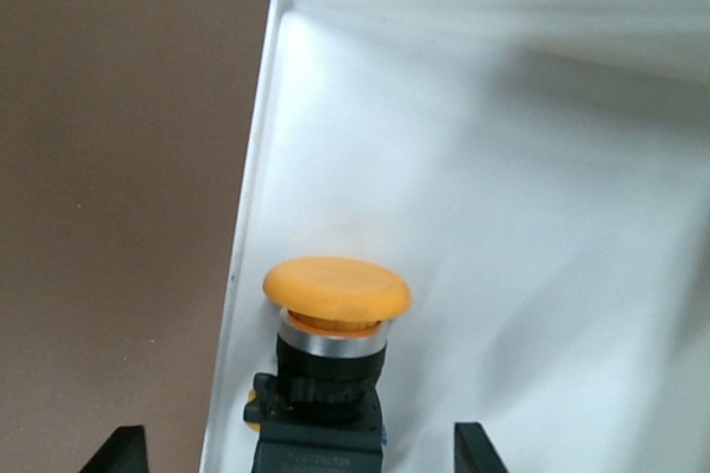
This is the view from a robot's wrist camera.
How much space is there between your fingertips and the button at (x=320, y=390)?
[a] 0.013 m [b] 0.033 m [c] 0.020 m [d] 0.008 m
[b] 0.033 m
